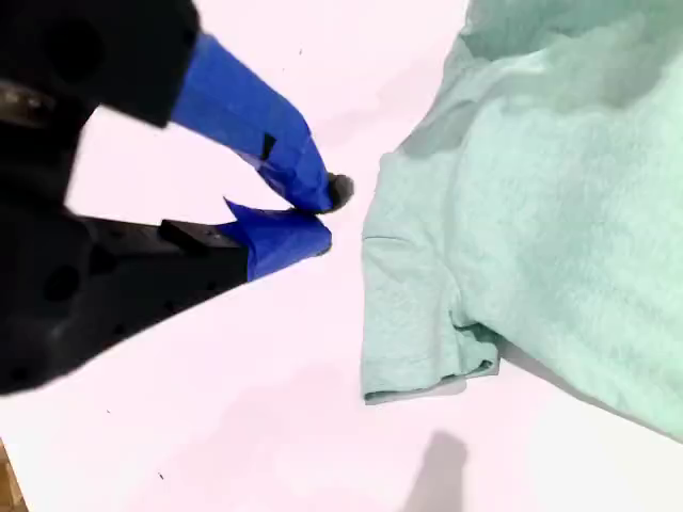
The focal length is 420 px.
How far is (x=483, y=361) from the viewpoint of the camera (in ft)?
0.507

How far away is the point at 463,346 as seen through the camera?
0.159 meters

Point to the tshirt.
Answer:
(556, 214)

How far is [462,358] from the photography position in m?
0.158
